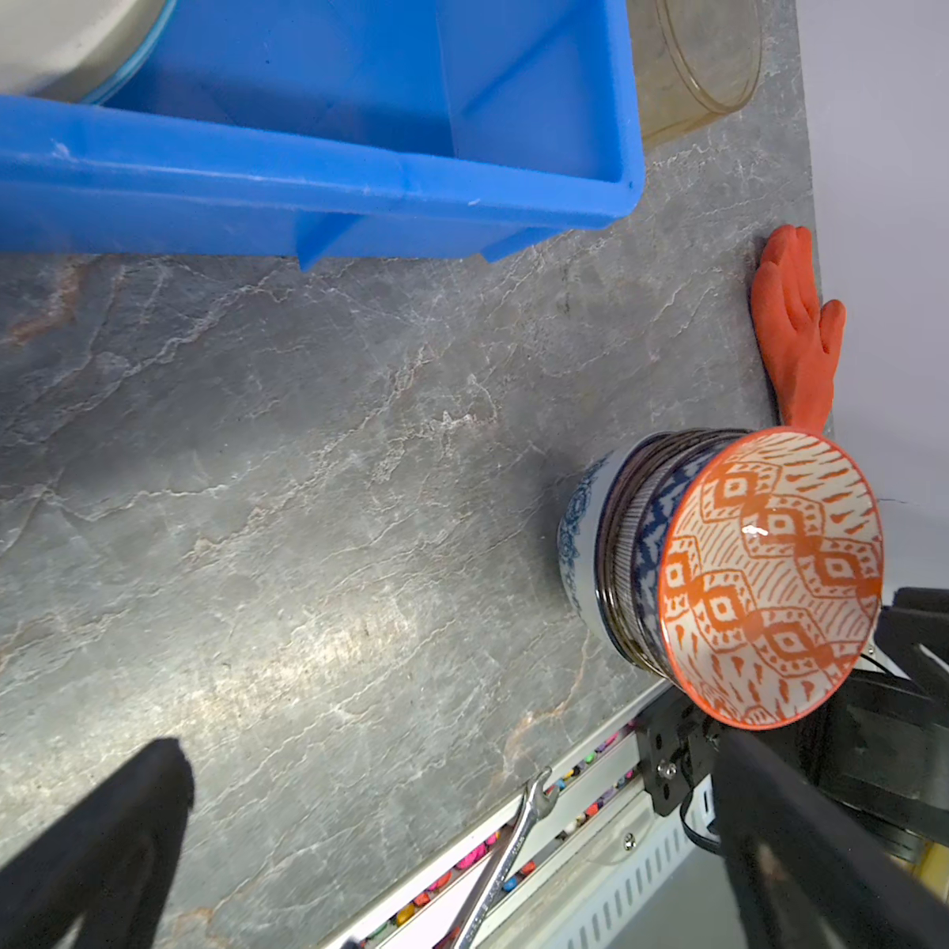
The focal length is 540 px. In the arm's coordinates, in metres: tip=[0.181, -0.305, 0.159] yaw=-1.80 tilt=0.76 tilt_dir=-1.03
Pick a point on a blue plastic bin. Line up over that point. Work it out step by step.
Blue plastic bin: at (410, 84)
Going straight down, the gripper lands at: (228, 612)
Gap right in the image: about 0.075 m
Gap up in the image: about 0.223 m
Image right, in the arm's axes = (cos(yaw), sin(yaw)) = (cos(-1.80), sin(-1.80)) = (-0.227, -0.974)
Image up, in the arm's axes = (-sin(yaw), cos(yaw)) = (0.974, -0.227)
Move = gap right * image right + gap up * image up = 0.075 * (-0.227, -0.974) + 0.223 * (0.974, -0.227) = (0.200, -0.124) m
Goal = tip + move = (0.181, -0.305) + (0.200, -0.124) = (0.381, -0.429) m
Distance to move = sqrt(0.200^2 + (-0.124)^2) = 0.235 m
Lined up before moving (within 0.02 m)? 0.235 >= 0.02, so no
